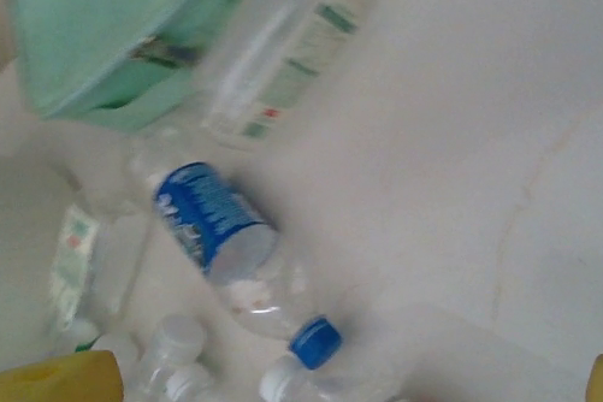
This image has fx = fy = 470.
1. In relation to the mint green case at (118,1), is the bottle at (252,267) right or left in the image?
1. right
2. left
1. right
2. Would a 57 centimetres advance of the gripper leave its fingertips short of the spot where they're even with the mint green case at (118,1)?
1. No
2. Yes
1. No
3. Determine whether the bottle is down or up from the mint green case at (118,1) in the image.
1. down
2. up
1. down
